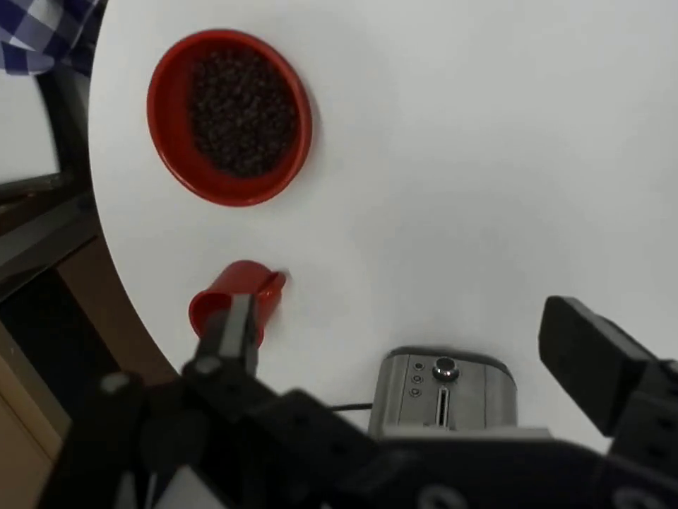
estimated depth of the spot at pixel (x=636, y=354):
130 mm
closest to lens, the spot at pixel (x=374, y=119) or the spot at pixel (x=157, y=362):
The spot at pixel (x=374, y=119)
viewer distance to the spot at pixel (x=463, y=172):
512 mm
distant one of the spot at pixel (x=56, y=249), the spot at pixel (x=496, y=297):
The spot at pixel (x=56, y=249)
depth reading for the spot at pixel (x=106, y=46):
543 mm
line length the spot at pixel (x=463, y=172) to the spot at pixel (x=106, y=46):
398 mm
